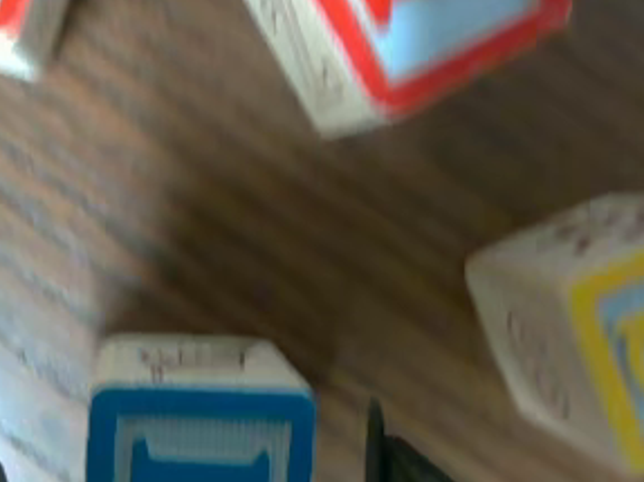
<question>What distance separates point (x=72, y=438) from the camera?</question>
<answer>0.120 metres</answer>
<question>Is point (x=292, y=30) farther from the camera than point (x=330, y=451), or is it the other way around?</question>
<answer>point (x=330, y=451)</answer>
<question>Does point (x=609, y=229) lie beyond 0.07 metres of the camera? Write 1 for yes and 0 for no.</question>
<answer>1</answer>
<question>What depth does the camera see point (x=447, y=113) at?</question>
<answer>0.132 metres</answer>
<question>Find the real distance, not the image one, between point (x=72, y=438) and point (x=292, y=30).</question>
<answer>0.076 metres</answer>
<question>Give me the range from the camera to point (x=501, y=478).</question>
<answer>0.139 metres</answer>
